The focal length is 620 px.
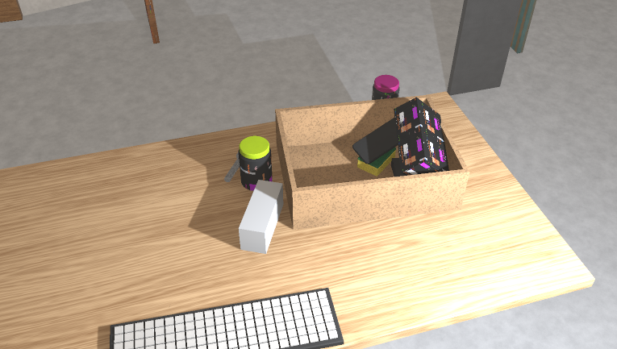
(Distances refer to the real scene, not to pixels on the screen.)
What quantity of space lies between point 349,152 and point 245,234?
1.346 ft

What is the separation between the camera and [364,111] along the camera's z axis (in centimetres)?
158.9

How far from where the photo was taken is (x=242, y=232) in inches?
52.40

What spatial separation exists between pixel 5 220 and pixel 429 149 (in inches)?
38.58

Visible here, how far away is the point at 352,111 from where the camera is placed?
158.3 centimetres

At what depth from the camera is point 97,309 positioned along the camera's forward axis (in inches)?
49.41

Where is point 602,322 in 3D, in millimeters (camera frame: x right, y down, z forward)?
(1075, 544, 2261)

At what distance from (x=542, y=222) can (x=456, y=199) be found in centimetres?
20.7

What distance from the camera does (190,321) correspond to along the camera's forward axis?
1214 mm

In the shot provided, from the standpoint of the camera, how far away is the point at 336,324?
1.214 metres

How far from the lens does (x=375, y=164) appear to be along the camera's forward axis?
1.528 metres

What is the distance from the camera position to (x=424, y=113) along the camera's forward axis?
1464mm

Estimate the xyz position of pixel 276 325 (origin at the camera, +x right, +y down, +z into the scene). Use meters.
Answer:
(-0.062, 0.292, 1.211)

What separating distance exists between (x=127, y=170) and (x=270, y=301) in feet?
1.812

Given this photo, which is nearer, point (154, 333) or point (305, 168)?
point (154, 333)

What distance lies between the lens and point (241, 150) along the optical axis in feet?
4.716

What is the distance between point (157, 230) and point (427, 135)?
25.60 inches

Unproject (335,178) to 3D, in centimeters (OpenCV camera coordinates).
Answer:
(6.8, 1.0, 153.7)

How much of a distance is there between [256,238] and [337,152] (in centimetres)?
38.4
